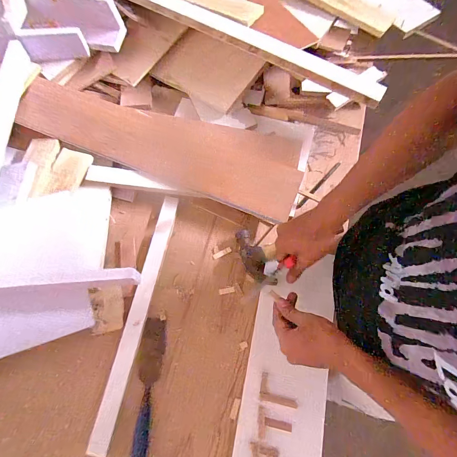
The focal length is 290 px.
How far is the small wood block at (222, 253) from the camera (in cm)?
61.8
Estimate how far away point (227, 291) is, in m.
0.59
